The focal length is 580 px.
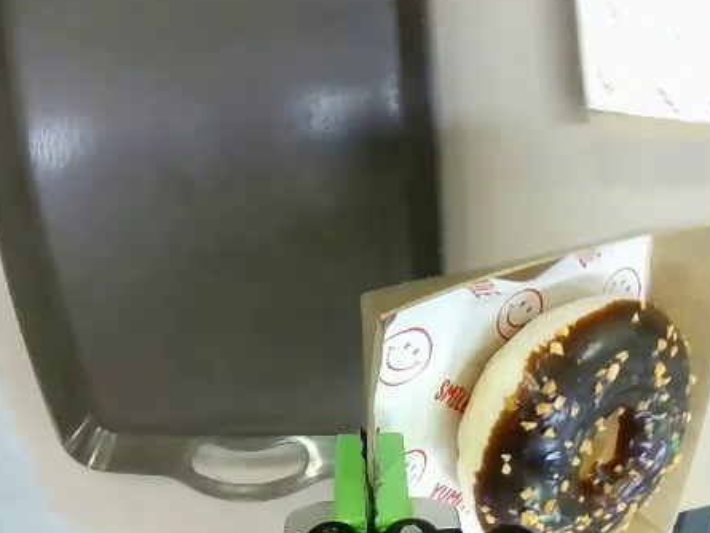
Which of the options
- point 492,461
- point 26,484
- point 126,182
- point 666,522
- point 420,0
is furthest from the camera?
point 26,484

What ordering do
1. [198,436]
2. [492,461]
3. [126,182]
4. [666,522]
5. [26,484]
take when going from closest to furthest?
1. [492,461]
2. [666,522]
3. [126,182]
4. [198,436]
5. [26,484]

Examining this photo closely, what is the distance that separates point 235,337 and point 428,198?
153mm

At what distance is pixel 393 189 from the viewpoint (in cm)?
33.3

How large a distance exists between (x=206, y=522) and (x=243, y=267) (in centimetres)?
23.1

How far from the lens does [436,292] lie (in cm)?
13.2

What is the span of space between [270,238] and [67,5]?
0.650ft

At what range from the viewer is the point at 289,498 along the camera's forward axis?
1.368ft

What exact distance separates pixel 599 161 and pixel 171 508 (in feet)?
1.349

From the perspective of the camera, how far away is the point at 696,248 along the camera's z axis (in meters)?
0.155

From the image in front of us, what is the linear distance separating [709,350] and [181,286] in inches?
11.87

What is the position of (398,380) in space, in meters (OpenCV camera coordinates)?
(0.010, 0.028, 0.137)

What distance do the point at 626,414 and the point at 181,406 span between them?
320mm

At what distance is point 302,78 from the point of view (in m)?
0.314

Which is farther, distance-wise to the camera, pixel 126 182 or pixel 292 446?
pixel 292 446

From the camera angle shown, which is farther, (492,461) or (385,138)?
(385,138)

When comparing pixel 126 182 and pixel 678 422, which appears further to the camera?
pixel 126 182

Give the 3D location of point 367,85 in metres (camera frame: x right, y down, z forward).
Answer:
(0.007, -0.102, 0.314)

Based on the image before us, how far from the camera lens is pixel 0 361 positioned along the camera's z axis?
0.396 metres

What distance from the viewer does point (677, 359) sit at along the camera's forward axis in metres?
0.154

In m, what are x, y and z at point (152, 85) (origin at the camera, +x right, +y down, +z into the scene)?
(-0.120, -0.108, 0.318)

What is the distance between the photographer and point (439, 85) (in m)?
0.315

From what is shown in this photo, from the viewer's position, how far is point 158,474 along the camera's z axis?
15.32 inches
